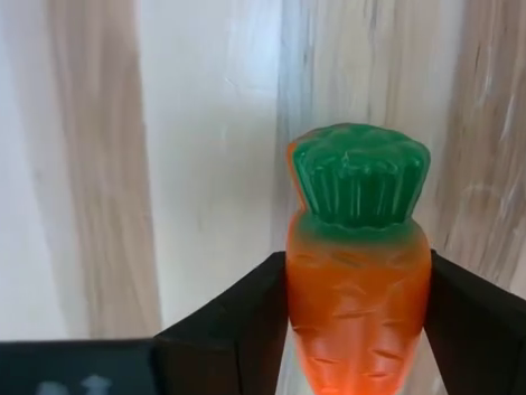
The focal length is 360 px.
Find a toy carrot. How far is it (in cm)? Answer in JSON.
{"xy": [357, 245], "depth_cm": 8.7}
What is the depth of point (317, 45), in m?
0.107
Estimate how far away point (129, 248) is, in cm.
13.7
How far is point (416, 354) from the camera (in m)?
0.145
